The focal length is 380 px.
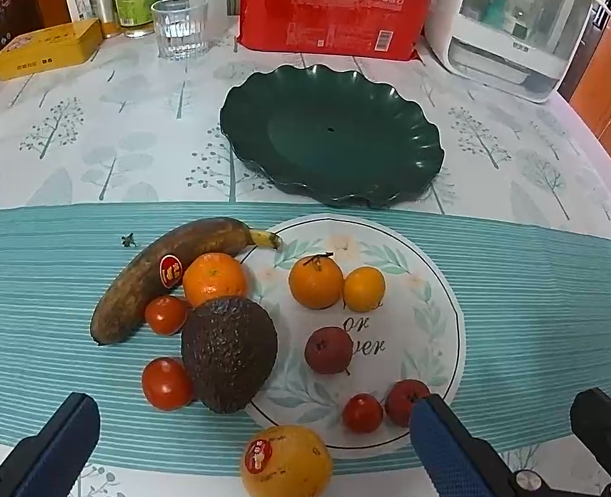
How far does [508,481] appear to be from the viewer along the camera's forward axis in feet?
0.218

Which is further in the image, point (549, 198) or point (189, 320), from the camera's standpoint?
point (549, 198)

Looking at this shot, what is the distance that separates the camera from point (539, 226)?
394mm

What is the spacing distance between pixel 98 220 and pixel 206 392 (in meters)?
0.202

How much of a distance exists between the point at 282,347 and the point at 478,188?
0.297 m

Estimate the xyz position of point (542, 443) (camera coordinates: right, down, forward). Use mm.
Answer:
(210, 154, 248)

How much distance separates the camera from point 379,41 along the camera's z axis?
1.763ft

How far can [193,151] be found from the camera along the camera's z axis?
37.8 centimetres

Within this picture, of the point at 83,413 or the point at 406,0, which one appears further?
the point at 406,0

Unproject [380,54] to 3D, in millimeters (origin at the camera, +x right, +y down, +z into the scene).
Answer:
(131, -318, 561)

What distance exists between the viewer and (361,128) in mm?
425

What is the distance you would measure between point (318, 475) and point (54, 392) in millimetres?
196

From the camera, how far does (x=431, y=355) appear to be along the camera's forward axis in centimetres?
28.2

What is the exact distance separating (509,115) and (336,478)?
0.584 meters

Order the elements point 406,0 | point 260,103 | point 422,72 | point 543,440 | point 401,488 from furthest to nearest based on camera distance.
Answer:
point 422,72 > point 406,0 > point 260,103 > point 543,440 > point 401,488

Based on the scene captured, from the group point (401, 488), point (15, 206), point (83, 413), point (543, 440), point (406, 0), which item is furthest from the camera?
point (406, 0)

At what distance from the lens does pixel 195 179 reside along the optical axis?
13.99 inches

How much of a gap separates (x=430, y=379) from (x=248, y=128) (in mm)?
296

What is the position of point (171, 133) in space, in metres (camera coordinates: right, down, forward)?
(-0.144, -0.131, 0.393)

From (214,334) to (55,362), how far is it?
0.140 metres

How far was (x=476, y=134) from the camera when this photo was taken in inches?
18.86

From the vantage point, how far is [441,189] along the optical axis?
0.396m
